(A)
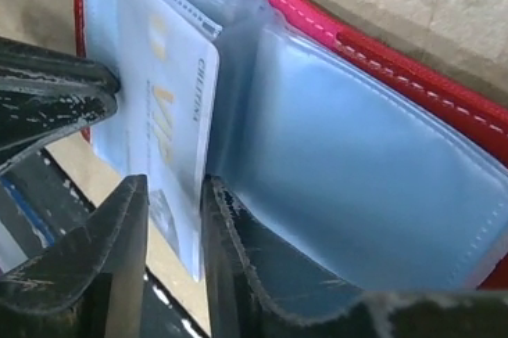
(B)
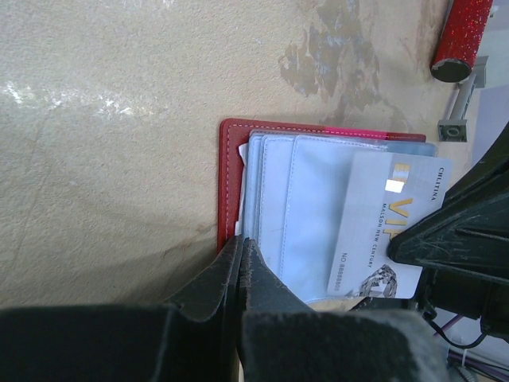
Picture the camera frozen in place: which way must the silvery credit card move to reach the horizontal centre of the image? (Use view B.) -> Left.
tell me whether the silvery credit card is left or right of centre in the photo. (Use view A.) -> Left.
